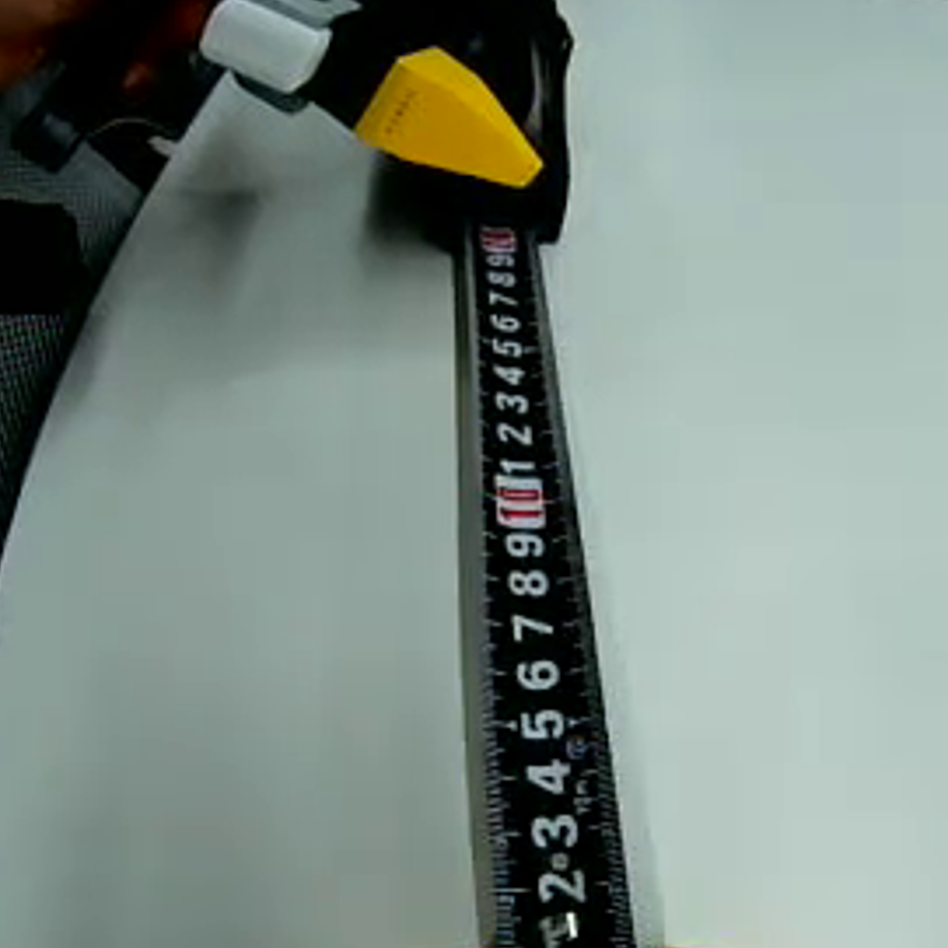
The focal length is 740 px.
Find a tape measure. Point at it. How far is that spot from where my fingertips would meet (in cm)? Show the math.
Where the fingertips would meet: at (598, 924), depth: about 12.5 cm
Tape measure: at (561, 939), depth: about 10.8 cm
Forward = object depth - fingertip depth = 10.8 - 12.5 = -1.7 cm
Right of the fingertips: about -0.6 cm
Down from the fingertips: about -0.6 cm
Straight-line distance = sqrt(forward^2 + right^2 + down^2) = sqrt((-1.7)^2 + (-0.6)^2 + (-0.6)^2) = 1.9 cm
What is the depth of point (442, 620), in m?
0.156
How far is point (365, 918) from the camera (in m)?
0.129
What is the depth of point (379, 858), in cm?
13.5
